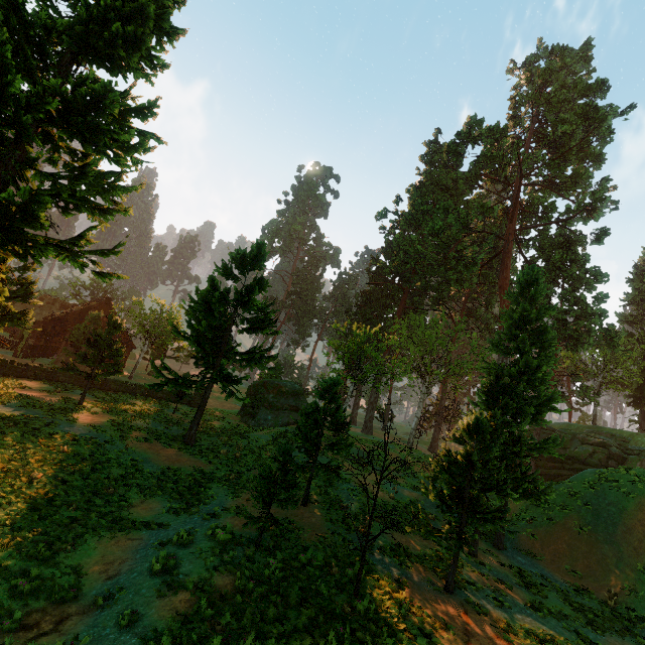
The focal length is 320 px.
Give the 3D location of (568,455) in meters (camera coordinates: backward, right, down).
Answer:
(-32.25, 24.64, 13.25)

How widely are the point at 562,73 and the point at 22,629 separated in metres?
63.8

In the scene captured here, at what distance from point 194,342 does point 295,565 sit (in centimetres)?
1312

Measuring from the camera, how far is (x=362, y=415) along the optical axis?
72.8 m

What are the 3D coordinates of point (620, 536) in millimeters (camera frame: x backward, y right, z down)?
(-16109, 14876, 10698)

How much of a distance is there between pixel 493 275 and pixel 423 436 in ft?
94.5

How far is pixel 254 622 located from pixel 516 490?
1339cm

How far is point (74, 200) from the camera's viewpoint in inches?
460

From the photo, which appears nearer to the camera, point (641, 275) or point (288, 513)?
point (288, 513)

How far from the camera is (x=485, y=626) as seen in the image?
9984 millimetres

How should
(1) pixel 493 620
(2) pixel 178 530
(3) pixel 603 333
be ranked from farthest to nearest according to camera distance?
(3) pixel 603 333
(2) pixel 178 530
(1) pixel 493 620

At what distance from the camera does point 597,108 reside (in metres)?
31.6

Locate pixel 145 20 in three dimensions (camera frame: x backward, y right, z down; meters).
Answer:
(-11.12, -6.10, -10.40)

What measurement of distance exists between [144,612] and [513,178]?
51.9 meters

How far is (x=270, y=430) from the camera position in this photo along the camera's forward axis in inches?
1081

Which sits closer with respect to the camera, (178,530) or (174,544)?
(174,544)

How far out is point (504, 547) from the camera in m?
17.7

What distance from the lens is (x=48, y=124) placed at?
10.7m

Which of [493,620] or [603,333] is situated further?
[603,333]

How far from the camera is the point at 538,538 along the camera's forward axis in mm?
18109

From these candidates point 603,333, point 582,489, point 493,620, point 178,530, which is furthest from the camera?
point 603,333

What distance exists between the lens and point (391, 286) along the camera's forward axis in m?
48.3

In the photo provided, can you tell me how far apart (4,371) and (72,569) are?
19388 mm
